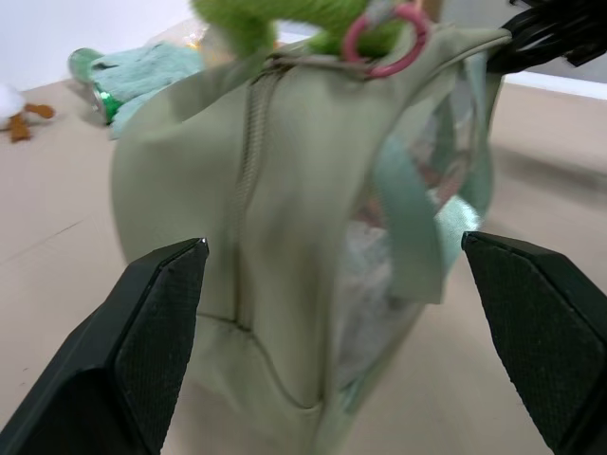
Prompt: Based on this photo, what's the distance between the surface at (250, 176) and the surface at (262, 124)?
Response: Taking depth into account, the surface at (250, 176) and the surface at (262, 124) are 1.5 cm apart.

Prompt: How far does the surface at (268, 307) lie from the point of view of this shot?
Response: Relative to the camera, the surface at (268, 307) sits at a depth of 11.8 cm.

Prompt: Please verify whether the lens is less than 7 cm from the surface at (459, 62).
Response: No

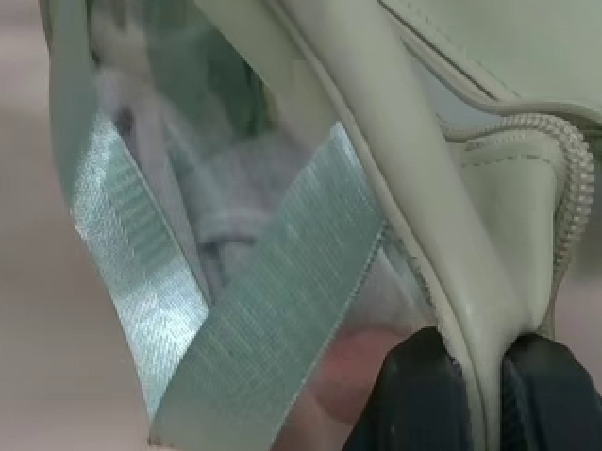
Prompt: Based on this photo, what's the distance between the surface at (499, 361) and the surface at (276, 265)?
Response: Taking depth into account, the surface at (499, 361) and the surface at (276, 265) are 4.4 cm apart.

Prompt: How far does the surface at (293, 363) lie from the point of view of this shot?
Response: Relative to the camera, the surface at (293, 363) sits at a depth of 12.2 cm.

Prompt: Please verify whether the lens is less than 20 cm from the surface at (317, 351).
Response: Yes

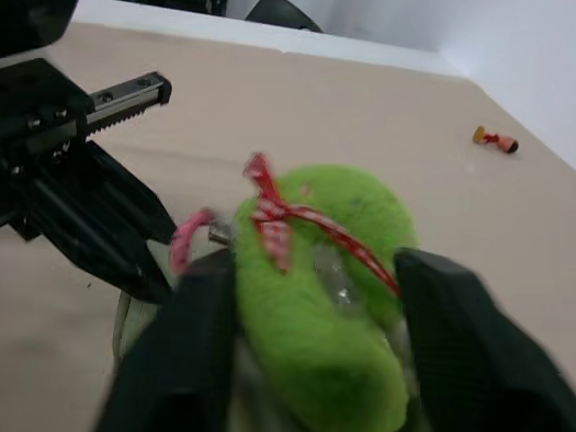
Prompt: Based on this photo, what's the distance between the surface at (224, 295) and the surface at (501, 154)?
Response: Taking depth into account, the surface at (224, 295) and the surface at (501, 154) are 65.0 cm apart.

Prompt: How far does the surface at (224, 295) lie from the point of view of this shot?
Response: Relative to the camera, the surface at (224, 295) sits at a depth of 7.9 cm.

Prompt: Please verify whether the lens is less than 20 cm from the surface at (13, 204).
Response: Yes

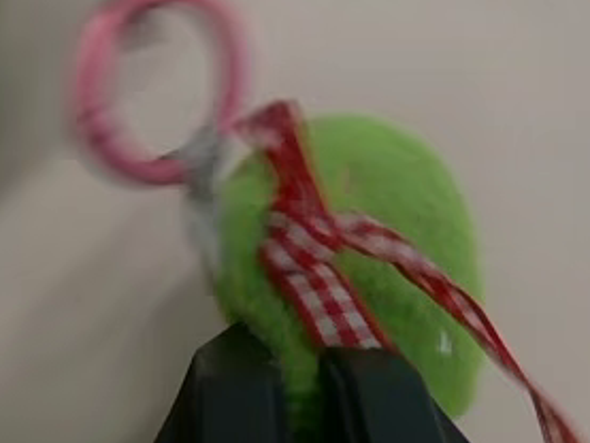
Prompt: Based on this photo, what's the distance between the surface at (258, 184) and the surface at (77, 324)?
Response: Taking depth into account, the surface at (258, 184) and the surface at (77, 324) are 6.6 cm apart.

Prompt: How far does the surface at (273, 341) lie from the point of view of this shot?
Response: Relative to the camera, the surface at (273, 341) sits at a depth of 9.1 cm.

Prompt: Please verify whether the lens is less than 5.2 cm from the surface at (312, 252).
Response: No

